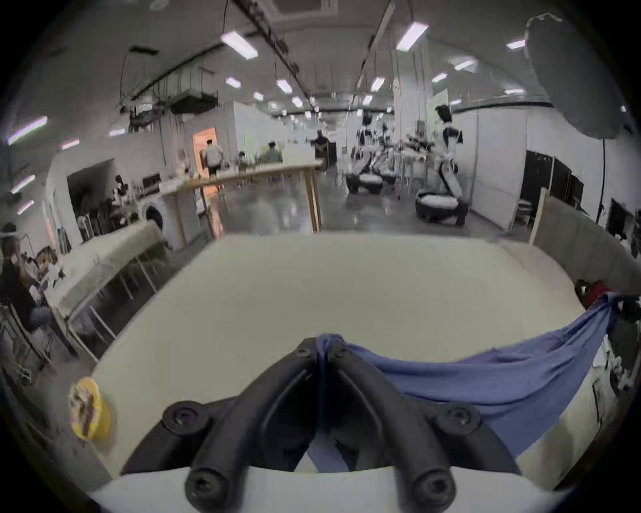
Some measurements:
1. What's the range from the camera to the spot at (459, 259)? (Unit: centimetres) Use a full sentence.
The range from the camera to the spot at (459, 259) is 66.9 centimetres.
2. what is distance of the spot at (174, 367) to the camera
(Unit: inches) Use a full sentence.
The range from the camera to the spot at (174, 367) is 13.1 inches.
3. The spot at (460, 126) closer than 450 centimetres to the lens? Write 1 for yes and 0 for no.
1
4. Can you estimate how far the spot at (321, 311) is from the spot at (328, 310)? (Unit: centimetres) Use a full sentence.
The direct distance between the spot at (328, 310) and the spot at (321, 311) works out to 2.0 centimetres.
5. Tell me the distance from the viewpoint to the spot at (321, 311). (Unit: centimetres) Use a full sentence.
The distance from the camera to the spot at (321, 311) is 50.7 centimetres.
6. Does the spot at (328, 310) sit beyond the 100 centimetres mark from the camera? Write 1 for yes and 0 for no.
0
